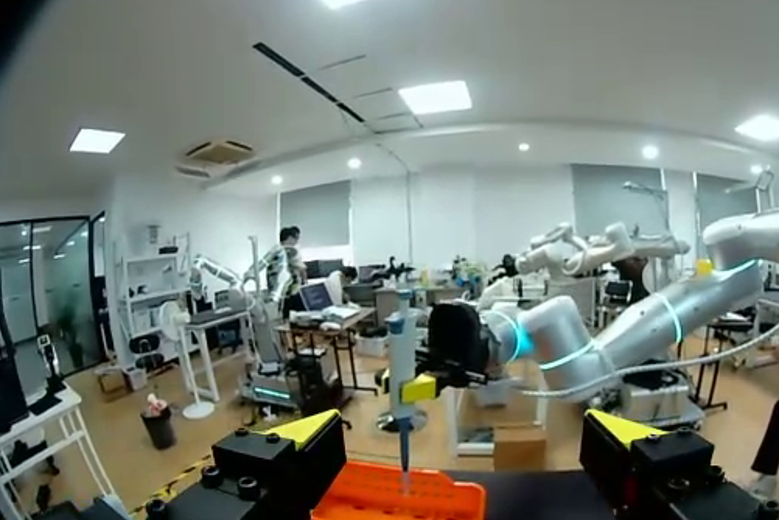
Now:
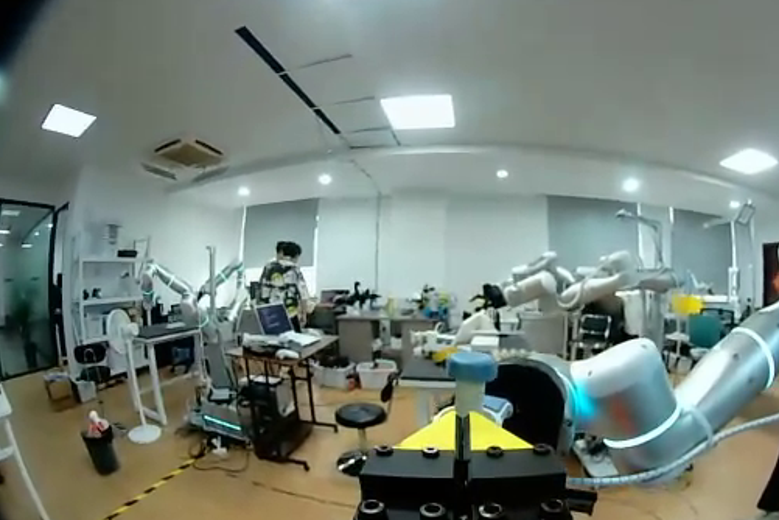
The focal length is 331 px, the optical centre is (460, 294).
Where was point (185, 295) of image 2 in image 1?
[233, 282]
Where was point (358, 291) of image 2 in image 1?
[393, 265]
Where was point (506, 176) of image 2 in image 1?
[528, 149]
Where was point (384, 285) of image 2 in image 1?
[418, 258]
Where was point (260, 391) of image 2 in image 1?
[306, 362]
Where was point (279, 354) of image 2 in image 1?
[323, 326]
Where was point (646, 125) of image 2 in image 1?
[656, 95]
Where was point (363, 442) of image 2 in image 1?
hidden
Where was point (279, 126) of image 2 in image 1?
[305, 121]
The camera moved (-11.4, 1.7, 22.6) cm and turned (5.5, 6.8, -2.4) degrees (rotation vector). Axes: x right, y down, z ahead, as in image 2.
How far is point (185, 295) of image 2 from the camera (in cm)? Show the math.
In image 1: (233, 282)
Lens distortion: too large to triangulate
Depth ~ 176.4 cm
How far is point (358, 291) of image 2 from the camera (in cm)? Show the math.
In image 1: (393, 265)
Lens distortion: small
Corrected for the turn = (393, 265) rotated by (-5.5, -6.8, 2.4) degrees = (352, 293)
Disparity in x = 352 - 358 = -6 px, too small to triangulate
Depth ~ 414.4 cm
